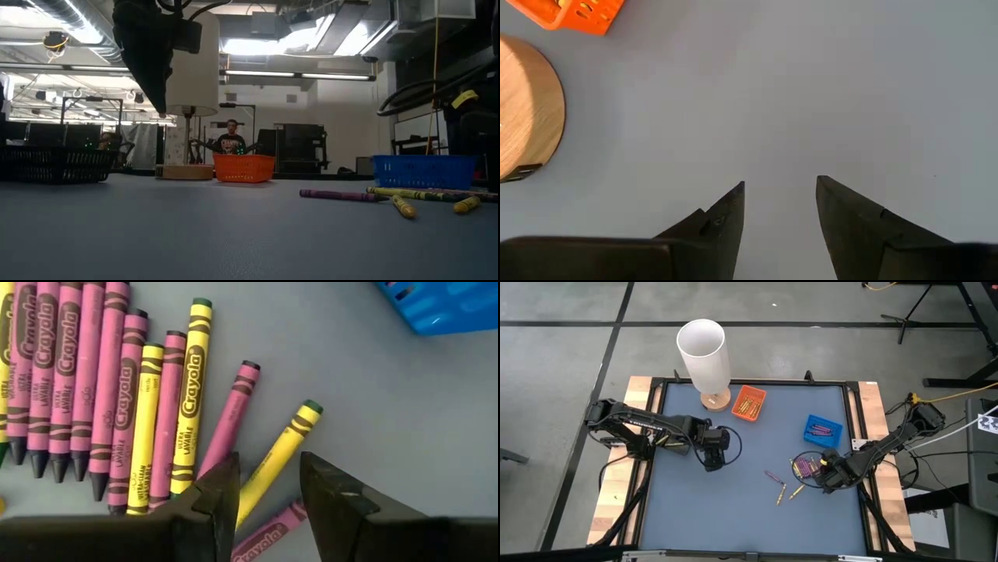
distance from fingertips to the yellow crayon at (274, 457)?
The yellow crayon at (274, 457) lies roughly 0.7cm from the fingertips.

